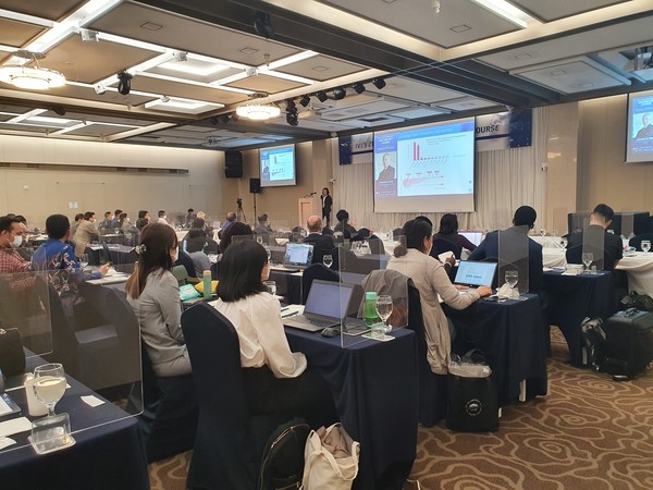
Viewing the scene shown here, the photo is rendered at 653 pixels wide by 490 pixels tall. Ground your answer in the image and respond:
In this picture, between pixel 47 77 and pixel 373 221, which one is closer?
pixel 47 77

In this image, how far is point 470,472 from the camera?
270 centimetres

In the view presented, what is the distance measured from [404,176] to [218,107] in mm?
4414

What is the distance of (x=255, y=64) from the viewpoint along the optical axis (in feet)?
21.7

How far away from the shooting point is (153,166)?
48.4 ft

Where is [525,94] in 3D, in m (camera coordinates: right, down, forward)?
(3.36, -2.55, 8.30)

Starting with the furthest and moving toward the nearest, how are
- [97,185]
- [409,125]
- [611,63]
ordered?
[97,185], [409,125], [611,63]

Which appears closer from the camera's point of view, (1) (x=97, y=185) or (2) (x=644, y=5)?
(2) (x=644, y=5)

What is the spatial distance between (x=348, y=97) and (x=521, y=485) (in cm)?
741

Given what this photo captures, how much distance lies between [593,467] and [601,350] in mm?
1802

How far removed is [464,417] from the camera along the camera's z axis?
3.15 metres

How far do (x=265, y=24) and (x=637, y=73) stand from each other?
19.7ft

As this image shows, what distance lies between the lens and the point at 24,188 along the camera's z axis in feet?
41.2

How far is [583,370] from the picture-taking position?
432 cm

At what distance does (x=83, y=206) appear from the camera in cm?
1308

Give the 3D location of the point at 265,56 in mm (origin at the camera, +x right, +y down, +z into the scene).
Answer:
(-782, -2402, 6246)

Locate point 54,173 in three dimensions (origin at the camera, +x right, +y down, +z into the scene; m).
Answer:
(-7.27, -1.91, 13.15)

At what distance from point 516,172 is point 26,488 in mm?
9749

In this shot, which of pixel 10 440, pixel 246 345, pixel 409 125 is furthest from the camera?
pixel 409 125

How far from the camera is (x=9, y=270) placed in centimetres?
438

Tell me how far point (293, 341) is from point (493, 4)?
14.2 feet

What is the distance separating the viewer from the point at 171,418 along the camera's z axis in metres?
2.85

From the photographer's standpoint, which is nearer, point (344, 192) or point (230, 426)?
point (230, 426)
